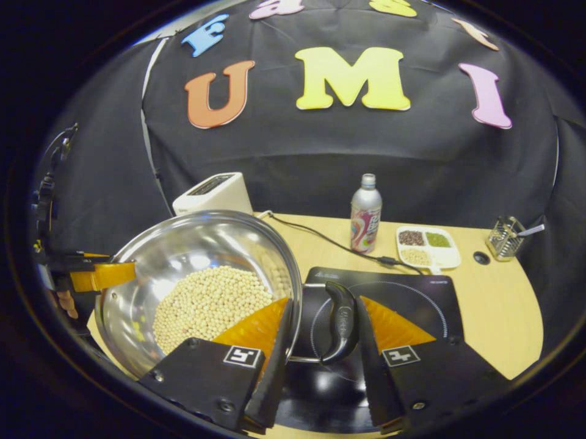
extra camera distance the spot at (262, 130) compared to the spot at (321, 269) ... 25.3 centimetres
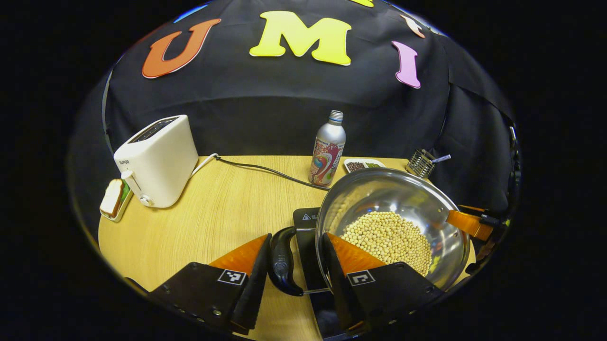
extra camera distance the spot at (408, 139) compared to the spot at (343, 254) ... 47.4 centimetres
